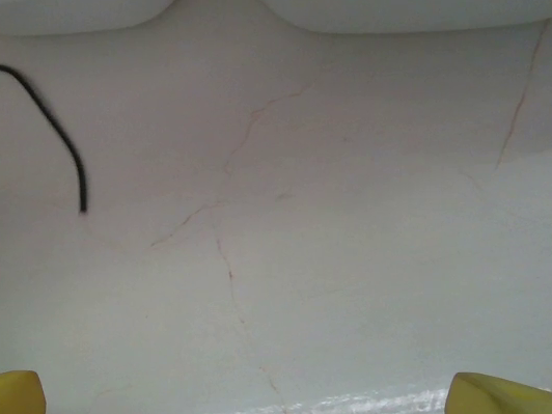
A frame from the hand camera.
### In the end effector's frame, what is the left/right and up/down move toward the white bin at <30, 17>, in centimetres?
9 centimetres left; 8 centimetres up

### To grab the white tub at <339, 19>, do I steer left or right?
right

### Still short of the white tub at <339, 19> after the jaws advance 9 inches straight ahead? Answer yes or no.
no

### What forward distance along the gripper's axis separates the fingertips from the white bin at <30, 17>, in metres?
about 0.13 metres

